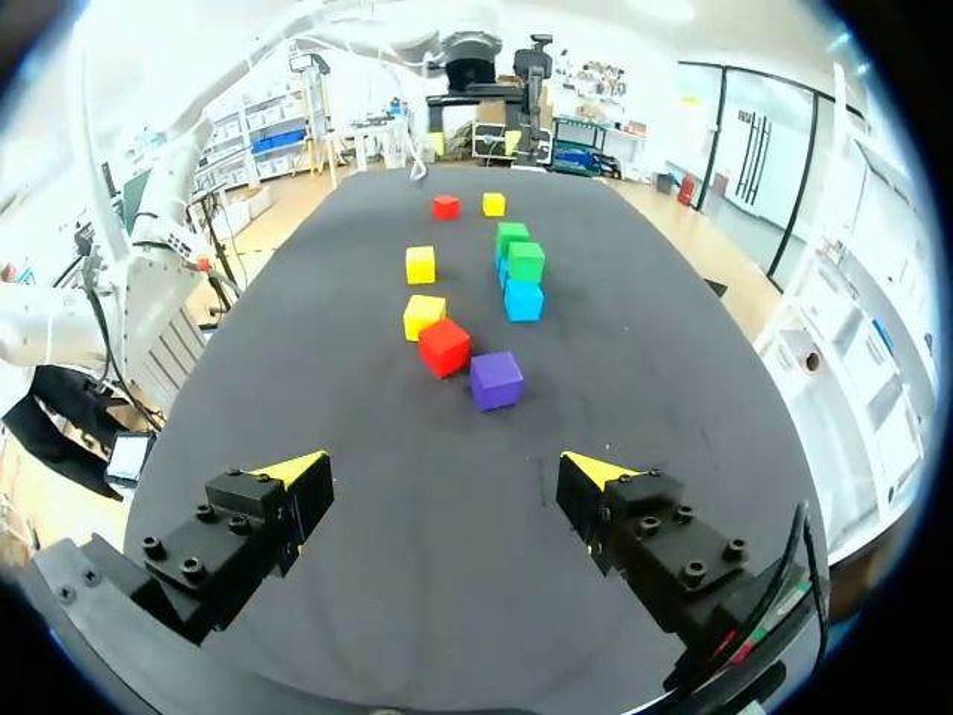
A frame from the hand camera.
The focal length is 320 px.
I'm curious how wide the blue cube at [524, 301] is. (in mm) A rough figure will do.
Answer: Roughly 37 mm
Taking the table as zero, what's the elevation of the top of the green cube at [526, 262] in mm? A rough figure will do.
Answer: Roughly 59 mm
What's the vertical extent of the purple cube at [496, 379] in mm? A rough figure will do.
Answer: Roughly 30 mm
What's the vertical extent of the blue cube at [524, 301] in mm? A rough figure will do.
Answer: Roughly 30 mm
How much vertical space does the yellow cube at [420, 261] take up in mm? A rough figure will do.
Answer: Roughly 30 mm
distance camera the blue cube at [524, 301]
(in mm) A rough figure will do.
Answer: Roughly 287 mm
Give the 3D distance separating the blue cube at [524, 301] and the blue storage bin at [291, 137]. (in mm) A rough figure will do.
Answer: Roughly 4738 mm
